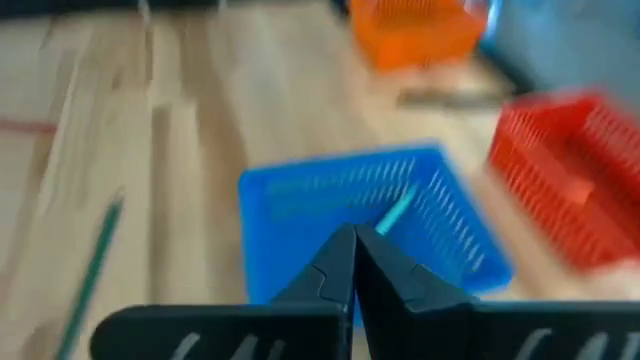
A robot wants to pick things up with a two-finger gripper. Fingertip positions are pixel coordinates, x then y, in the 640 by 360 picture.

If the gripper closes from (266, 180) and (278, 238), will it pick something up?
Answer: No

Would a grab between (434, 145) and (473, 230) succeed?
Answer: No

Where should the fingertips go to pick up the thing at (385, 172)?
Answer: [[222, 266], [288, 242]]

